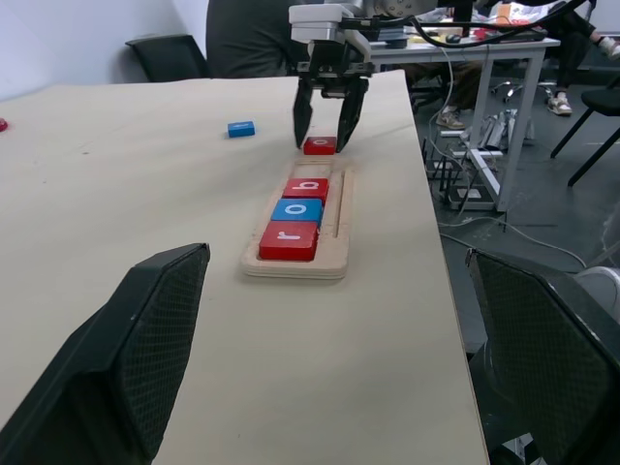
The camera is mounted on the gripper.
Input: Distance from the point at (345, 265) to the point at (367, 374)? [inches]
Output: approx. 2.6 in
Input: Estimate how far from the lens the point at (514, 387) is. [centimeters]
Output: approx. 8.0 cm
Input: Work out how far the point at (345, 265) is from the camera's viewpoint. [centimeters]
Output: approx. 20.6 cm
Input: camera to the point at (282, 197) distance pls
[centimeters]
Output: approx. 27.6 cm
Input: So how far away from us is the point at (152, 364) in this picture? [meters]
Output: approx. 0.067 m
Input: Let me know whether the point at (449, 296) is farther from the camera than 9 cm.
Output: yes
